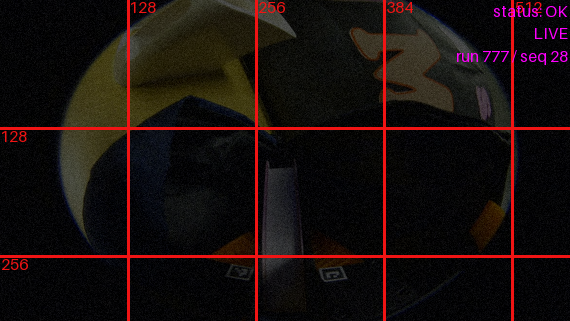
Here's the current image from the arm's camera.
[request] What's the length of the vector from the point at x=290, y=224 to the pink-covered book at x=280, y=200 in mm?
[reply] 26 mm
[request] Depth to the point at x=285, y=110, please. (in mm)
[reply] 409 mm
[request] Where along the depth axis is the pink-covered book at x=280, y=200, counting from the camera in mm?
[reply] 133 mm
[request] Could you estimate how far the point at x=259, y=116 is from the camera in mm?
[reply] 390 mm
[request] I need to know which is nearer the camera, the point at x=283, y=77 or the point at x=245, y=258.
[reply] the point at x=245, y=258
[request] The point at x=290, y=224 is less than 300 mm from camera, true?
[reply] yes
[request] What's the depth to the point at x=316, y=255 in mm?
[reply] 89 mm
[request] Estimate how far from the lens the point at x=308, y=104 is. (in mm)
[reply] 380 mm
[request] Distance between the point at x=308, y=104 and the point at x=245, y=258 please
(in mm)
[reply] 394 mm
